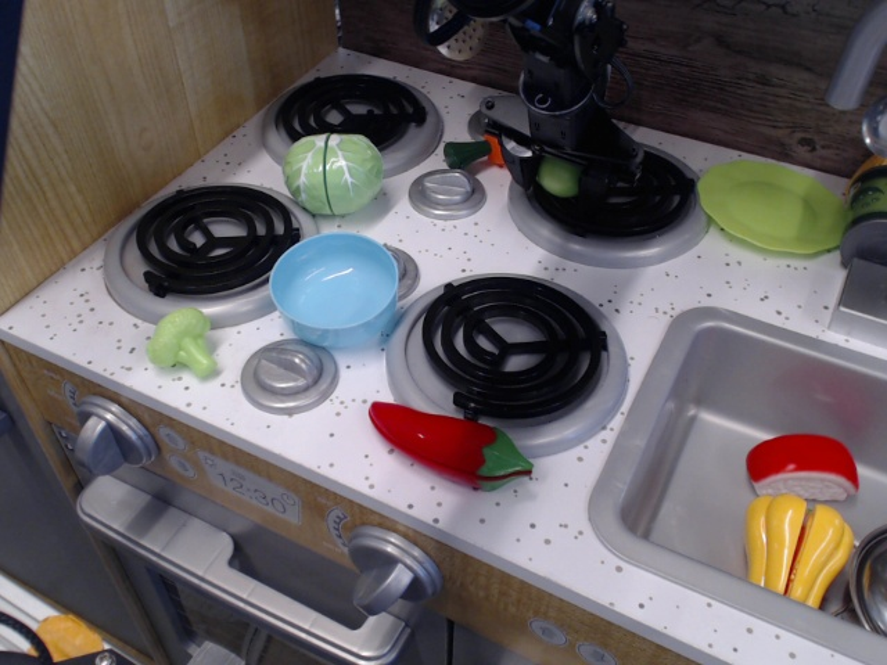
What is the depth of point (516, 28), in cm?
42.4
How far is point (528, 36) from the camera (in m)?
0.423
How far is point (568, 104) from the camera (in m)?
0.445
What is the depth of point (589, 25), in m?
0.391
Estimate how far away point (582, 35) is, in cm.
39.1
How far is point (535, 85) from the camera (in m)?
0.449
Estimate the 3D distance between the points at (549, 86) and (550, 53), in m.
0.026
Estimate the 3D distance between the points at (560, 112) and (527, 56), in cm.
3.5
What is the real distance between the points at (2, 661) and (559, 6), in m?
0.323
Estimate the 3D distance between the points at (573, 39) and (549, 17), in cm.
3.7
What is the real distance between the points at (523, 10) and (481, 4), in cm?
3.3
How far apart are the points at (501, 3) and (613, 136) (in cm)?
17.7
